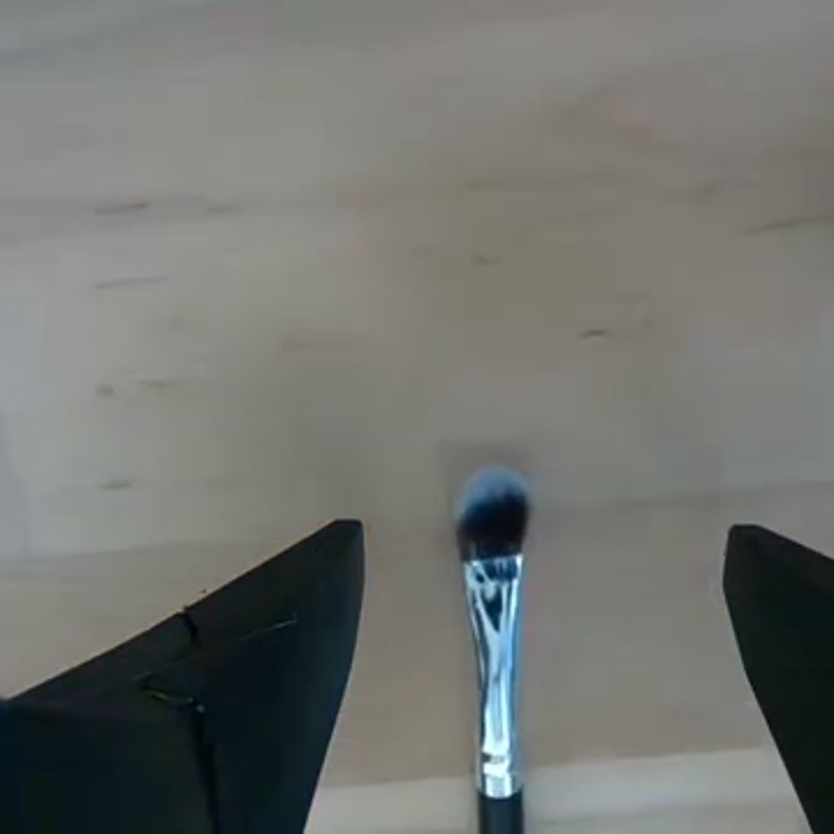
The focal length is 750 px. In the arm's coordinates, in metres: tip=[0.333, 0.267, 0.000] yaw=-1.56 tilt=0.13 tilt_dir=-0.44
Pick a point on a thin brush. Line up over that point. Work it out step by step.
Thin brush: at (494, 494)
Going straight down, the gripper lands at: (538, 543)
Gap right in the image ≈ -0.007 m
Gap up in the image ≈ 0.008 m
Image right, in the arm's axes = (cos(yaw), sin(yaw)) = (cos(-1.56), sin(-1.56)) = (0.011, -1.000)
Image up, in the arm's axes = (-sin(yaw), cos(yaw)) = (1.000, 0.011)
Move = gap right * image right + gap up * image up = -0.007 * (0.011, -1.000) + 0.008 * (1.000, 0.011) = (0.008, 0.007) m
Target = tip + move = (0.333, 0.267) + (0.008, 0.007) = (0.341, 0.274) m
Distance to move = sqrt(0.008^2 + 0.007^2) = 0.011 m
Already lined up (within 0.02 m)? 0.011 < 0.02, so yes
